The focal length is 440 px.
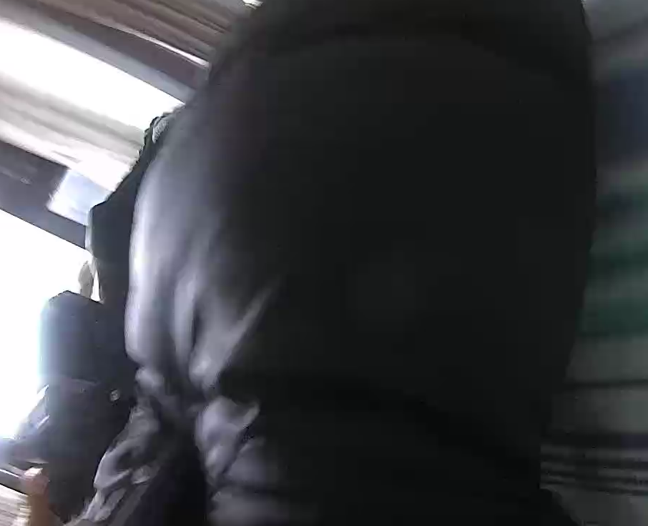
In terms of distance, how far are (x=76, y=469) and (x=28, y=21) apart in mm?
2449

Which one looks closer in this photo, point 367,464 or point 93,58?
point 367,464

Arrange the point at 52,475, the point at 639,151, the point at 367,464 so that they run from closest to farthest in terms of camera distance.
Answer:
the point at 367,464, the point at 639,151, the point at 52,475

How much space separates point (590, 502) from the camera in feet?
0.273

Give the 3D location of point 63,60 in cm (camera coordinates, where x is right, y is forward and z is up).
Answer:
(-137.2, 187.0, 112.5)

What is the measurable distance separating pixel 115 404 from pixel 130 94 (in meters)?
2.230

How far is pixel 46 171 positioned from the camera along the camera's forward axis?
2.375m

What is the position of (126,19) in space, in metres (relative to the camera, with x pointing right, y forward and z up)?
(-0.974, 1.804, 1.247)

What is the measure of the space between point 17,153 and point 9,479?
198.0cm

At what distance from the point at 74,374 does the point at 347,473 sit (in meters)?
0.253

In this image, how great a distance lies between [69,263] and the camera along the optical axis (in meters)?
2.436

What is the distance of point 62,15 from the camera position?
168.8 cm

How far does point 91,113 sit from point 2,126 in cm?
64.1

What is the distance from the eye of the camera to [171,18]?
1.917 metres

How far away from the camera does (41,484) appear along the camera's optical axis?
0.740 feet

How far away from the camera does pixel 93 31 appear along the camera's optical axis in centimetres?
178.5

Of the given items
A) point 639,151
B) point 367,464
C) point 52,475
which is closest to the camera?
point 367,464

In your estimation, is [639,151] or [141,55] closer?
[639,151]

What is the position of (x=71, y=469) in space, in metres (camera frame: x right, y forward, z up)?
(-0.168, 0.231, -0.128)

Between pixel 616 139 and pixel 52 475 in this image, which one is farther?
pixel 52 475

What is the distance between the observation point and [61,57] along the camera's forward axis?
72.76 inches

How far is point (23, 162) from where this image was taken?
230.1 centimetres

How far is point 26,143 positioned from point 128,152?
2.331 feet
